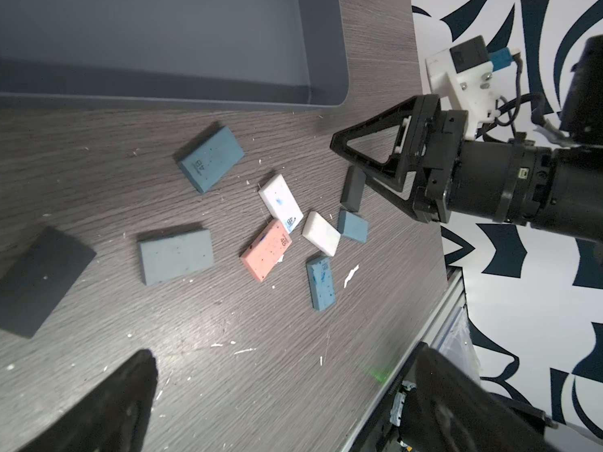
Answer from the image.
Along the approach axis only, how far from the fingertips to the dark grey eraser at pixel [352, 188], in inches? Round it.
Around 9 inches

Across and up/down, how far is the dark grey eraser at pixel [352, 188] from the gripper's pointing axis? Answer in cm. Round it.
8 centimetres right and 3 centimetres down

